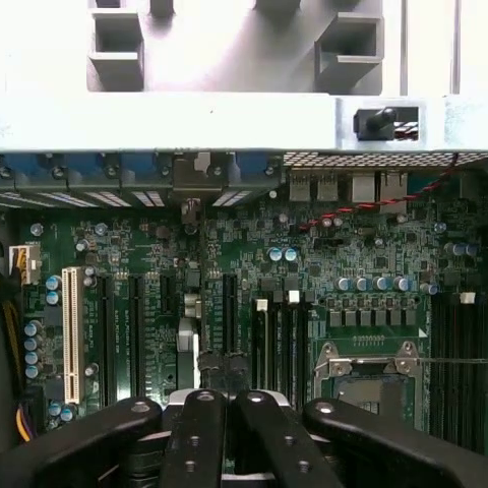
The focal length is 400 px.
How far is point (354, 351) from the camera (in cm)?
27.3
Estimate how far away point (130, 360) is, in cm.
26.6
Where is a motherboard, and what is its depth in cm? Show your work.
Pixel: (303, 299)
Endpoints: (25, 317), (476, 312)
Apparent span = √((476 - 25)² + (317 - 312)²) = 451 px
Actual span ≈ 30.7 cm
Depth = focal length · actual span / apparent span = 400 · 30.7 / 451 = 27.2 cm
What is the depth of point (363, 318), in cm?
26.7
